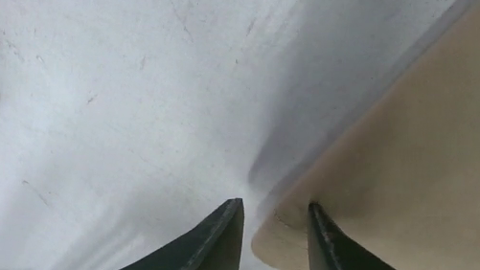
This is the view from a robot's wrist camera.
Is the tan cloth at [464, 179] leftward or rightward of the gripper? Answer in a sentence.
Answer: To center on the tan cloth, the arm must translate right.
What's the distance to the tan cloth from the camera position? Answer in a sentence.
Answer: The scene depth at the tan cloth is 5.0 inches.
